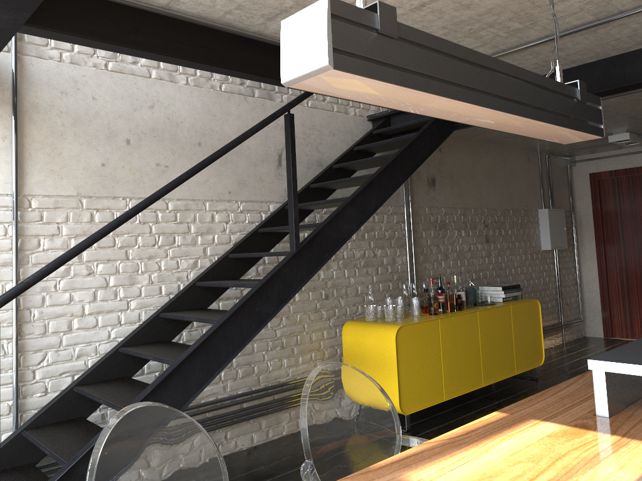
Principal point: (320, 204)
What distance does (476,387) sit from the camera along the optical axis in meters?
4.61

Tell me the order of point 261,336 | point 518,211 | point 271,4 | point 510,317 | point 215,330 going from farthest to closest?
point 518,211, point 510,317, point 261,336, point 215,330, point 271,4

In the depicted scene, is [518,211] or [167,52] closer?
[167,52]

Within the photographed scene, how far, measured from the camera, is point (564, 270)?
7.33 meters

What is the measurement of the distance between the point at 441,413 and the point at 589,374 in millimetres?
2186

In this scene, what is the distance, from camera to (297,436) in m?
4.03

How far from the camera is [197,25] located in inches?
105

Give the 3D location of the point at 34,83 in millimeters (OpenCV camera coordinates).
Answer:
(-1613, -682, 3127)

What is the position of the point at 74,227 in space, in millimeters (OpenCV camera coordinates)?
(-1423, 130, 3200)

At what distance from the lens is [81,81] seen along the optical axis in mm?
3304

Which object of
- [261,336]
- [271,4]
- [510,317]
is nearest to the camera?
[271,4]

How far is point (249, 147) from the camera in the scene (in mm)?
4082

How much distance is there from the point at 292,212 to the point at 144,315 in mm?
1176

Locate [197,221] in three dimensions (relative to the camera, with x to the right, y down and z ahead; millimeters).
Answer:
(-835, 114, 3740)

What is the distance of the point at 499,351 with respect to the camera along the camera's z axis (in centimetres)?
490

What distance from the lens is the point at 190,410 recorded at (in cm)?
358

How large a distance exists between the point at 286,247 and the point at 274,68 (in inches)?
64.9

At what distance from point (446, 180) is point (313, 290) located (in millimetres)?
2114

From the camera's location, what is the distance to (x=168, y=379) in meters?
2.53

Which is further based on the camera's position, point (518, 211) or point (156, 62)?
point (518, 211)

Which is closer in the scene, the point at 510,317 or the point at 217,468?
the point at 217,468

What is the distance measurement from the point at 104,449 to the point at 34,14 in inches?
66.0

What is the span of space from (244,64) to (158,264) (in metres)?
1.45
